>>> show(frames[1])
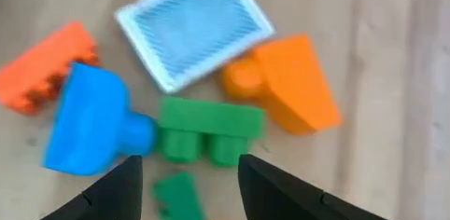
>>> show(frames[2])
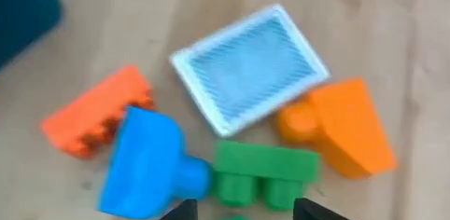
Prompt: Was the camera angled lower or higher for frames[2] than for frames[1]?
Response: higher

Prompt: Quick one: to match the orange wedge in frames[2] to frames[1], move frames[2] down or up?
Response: up

